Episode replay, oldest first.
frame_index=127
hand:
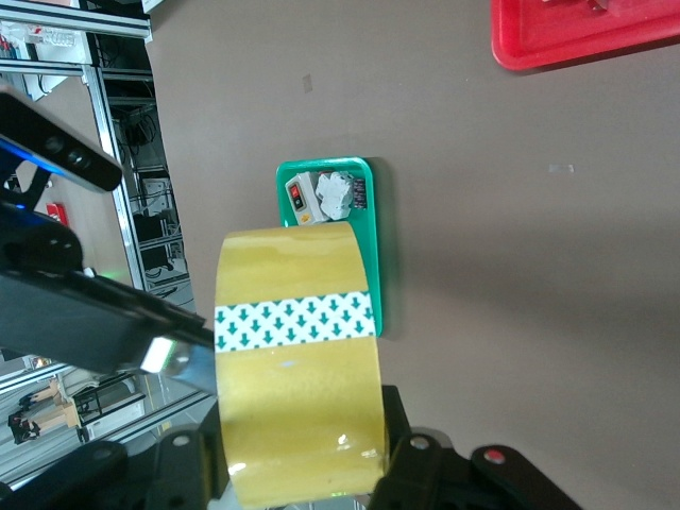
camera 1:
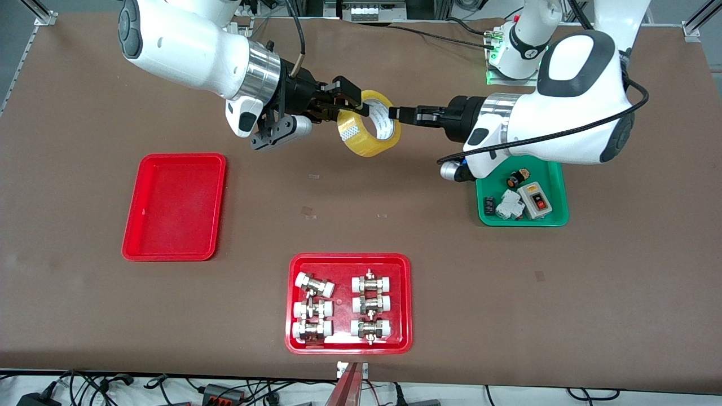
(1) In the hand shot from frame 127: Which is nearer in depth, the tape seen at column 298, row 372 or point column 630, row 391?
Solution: the tape seen at column 298, row 372
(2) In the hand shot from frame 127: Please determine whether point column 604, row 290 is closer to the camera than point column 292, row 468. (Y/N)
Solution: N
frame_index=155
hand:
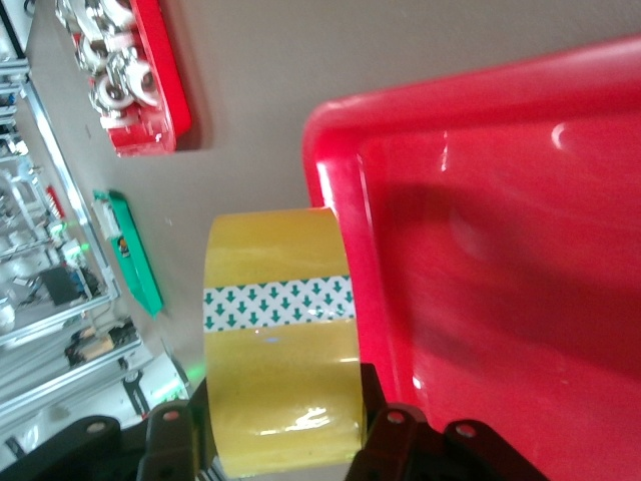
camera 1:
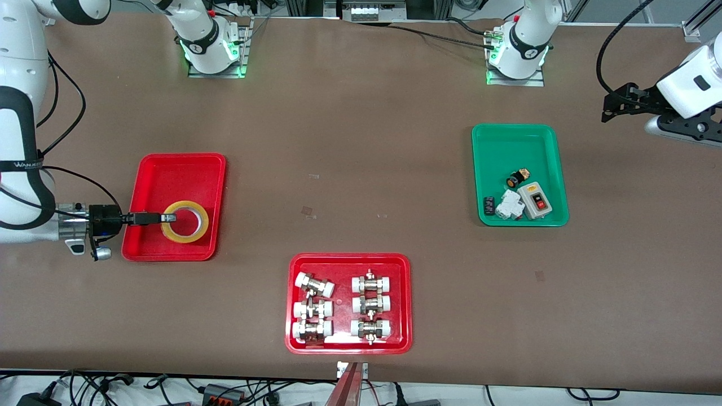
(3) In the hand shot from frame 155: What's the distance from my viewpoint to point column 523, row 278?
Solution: 7.3 inches
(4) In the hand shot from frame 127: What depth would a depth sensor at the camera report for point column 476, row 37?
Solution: 20.8 inches
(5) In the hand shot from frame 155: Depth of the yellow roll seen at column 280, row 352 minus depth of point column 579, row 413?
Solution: -2.5 inches
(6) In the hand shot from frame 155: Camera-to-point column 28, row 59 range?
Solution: 51.3 inches
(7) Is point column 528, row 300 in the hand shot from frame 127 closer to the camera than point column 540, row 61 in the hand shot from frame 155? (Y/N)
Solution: N
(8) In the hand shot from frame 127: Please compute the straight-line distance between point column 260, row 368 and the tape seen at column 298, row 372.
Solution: 0.5 inches
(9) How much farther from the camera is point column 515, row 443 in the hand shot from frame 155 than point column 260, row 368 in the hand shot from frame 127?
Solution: 3.7 inches
